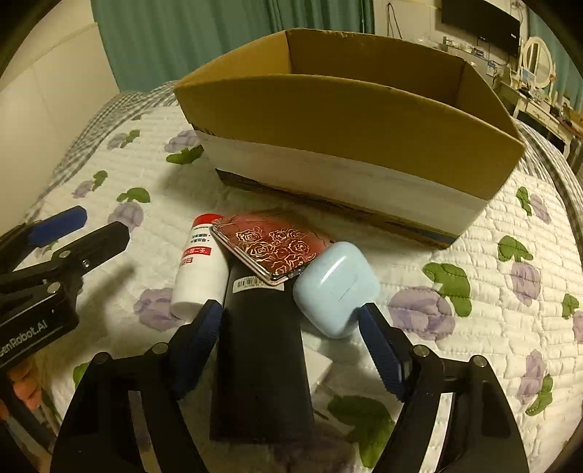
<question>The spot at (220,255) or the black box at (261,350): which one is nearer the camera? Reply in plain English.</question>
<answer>The nearer one is the black box at (261,350).</answer>
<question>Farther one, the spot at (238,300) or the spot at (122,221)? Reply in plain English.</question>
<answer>The more distant is the spot at (122,221).</answer>
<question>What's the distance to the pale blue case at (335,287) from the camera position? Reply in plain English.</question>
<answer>It's 105 millimeters away.</answer>
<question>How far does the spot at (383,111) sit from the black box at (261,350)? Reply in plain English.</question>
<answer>About 116 millimeters apart.</answer>
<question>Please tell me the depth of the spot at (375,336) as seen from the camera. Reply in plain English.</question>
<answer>Its depth is about 86 millimeters.</answer>
